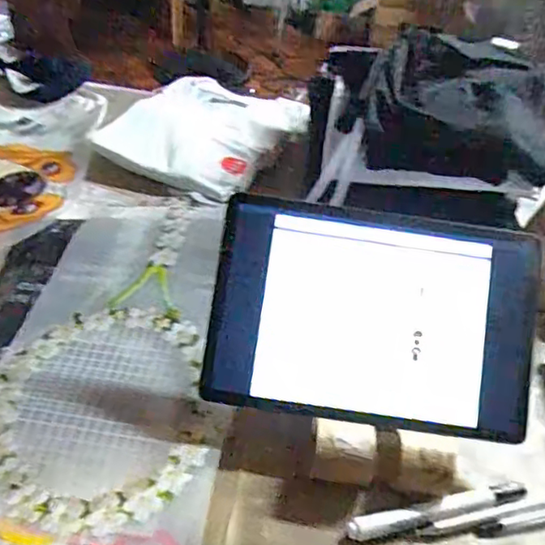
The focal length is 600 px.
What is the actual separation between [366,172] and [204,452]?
0.312 metres

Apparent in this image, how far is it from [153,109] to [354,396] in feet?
1.901

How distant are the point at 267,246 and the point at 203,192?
288 millimetres

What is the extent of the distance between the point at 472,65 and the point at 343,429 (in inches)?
16.07

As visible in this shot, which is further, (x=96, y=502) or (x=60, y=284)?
(x=60, y=284)

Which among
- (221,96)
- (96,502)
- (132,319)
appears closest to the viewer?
(96,502)

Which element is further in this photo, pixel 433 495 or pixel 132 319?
pixel 132 319

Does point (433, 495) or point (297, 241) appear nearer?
point (433, 495)

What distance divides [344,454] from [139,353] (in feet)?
0.638

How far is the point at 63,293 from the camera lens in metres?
0.564

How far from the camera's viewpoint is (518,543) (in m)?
0.436

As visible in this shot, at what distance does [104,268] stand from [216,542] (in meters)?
0.288

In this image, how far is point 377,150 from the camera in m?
0.594

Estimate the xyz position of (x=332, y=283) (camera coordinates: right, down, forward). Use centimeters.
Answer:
(4.8, 0.9, 48.1)

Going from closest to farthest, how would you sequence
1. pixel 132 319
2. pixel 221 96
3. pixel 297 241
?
pixel 297 241 < pixel 132 319 < pixel 221 96

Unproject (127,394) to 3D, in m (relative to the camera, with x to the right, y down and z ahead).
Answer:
(-0.115, 0.097, 0.481)

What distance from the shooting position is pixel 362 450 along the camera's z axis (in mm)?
433

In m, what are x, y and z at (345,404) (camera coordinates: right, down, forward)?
(0.056, 0.101, 0.463)

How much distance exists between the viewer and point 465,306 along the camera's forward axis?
1.545 ft

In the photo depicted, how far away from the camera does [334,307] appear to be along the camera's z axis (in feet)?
1.566

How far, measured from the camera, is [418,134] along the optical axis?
23.07 inches

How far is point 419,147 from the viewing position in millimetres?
589

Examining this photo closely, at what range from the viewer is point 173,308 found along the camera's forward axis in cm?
55.5
